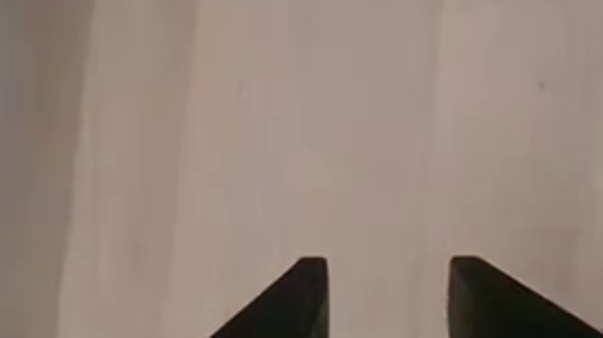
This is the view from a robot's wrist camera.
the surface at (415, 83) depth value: 0.245 m.
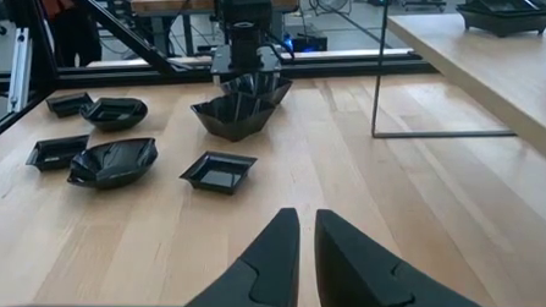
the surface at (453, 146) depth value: 0.489 m.
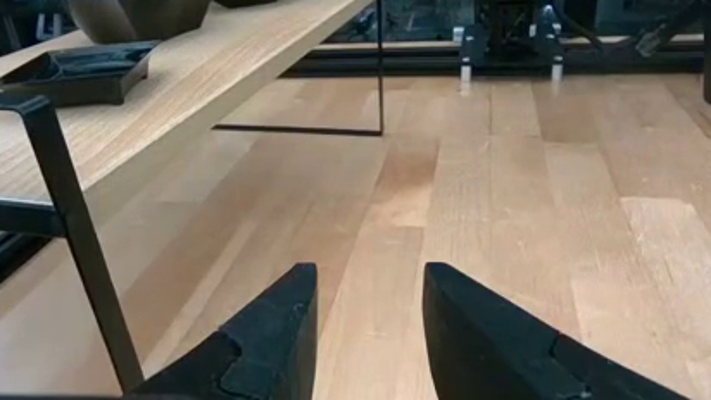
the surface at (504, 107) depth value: 0.616 m.
